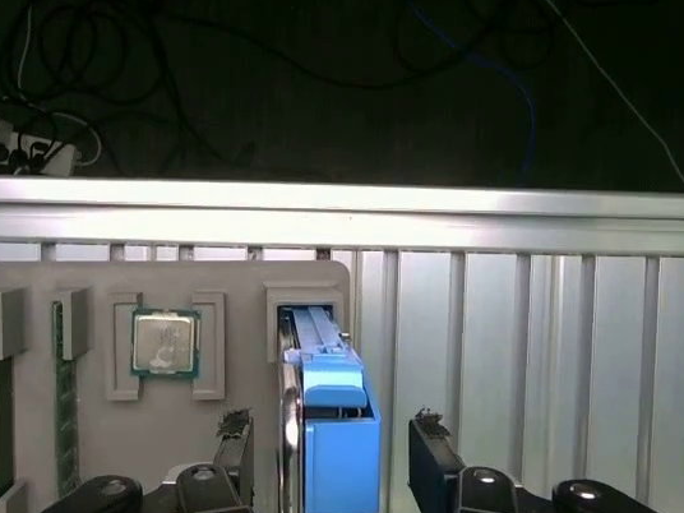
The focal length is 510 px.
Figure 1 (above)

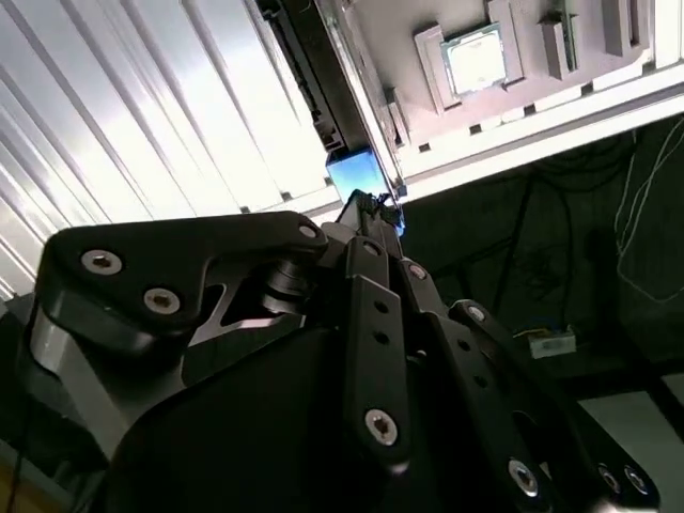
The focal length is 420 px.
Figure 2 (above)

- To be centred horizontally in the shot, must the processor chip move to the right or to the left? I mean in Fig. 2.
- left
